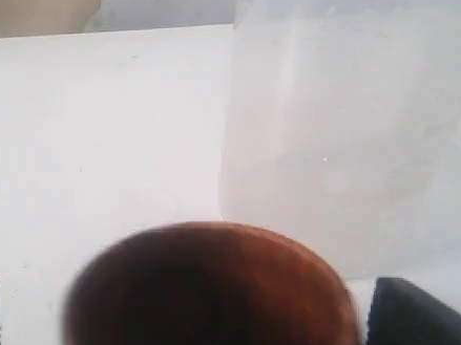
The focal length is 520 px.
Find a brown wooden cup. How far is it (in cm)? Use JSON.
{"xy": [208, 330], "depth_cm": 16.3}
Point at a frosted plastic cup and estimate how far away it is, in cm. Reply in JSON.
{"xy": [346, 115], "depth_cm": 19.4}
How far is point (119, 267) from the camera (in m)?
0.142
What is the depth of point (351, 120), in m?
0.195
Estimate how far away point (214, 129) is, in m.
0.343
